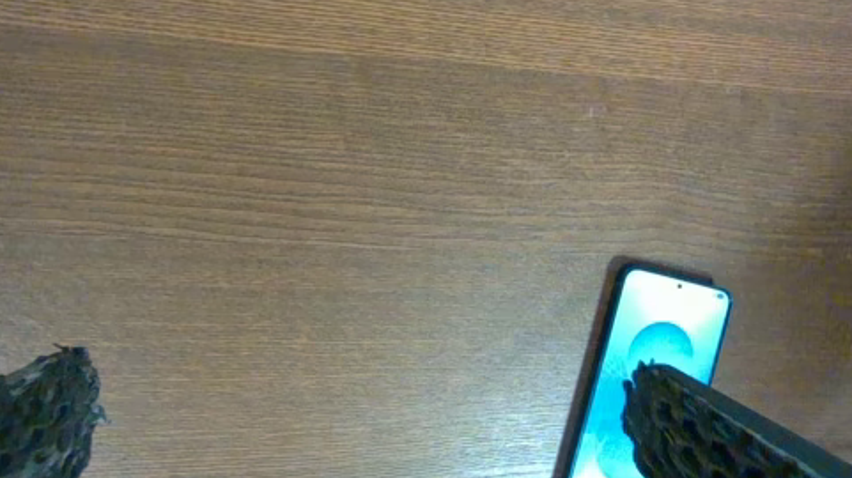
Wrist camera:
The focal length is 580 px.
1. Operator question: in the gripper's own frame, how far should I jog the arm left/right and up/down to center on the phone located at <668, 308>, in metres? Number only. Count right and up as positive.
(0.178, -0.145)
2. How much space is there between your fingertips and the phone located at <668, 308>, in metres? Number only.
0.309
